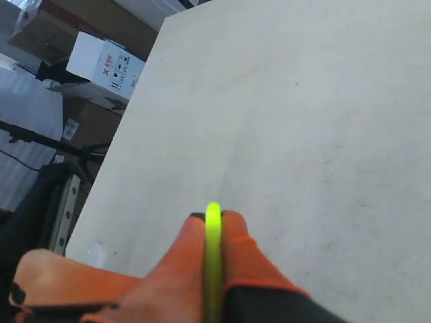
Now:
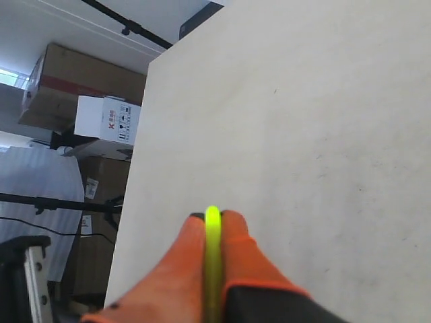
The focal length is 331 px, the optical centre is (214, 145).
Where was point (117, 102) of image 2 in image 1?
[117, 49]
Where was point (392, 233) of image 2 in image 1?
[383, 255]
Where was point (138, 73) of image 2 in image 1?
[146, 25]
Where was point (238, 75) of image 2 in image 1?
[260, 56]
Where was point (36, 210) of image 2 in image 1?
[10, 138]
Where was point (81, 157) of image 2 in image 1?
[66, 95]
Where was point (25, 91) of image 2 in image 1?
[22, 11]
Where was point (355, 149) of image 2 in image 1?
[367, 164]
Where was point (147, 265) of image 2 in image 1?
[120, 222]
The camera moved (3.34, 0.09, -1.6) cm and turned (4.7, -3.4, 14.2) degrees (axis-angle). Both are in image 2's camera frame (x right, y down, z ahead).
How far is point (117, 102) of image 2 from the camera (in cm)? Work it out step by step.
Same point in image 1: (117, 49)
Lens distortion: small
With the camera's turn undone = (117, 49) rotated by (-4.7, 3.4, -14.2) degrees = (123, 102)
Shift in x = 123 - 117 = 6 px, too small to triangulate
Estimated depth: about 158.9 cm
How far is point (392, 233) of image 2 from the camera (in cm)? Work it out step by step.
Same point in image 1: (383, 255)
Lens distortion: small
With the camera's turn undone = (383, 255) rotated by (-4.7, 3.4, -14.2) degrees = (440, 239)
Shift in x = 440 - 392 = 48 px
Pixels from centre = 440 - 214 = 226 px
Depth = (focal length * move right - pixels from centre * move ahead) / shift = (331 * 3.34 - 226 * (-1.6)) / 48 = (1105.54 - (-361.6)) / 48 = 1467.14 / 48 = 30.6 cm
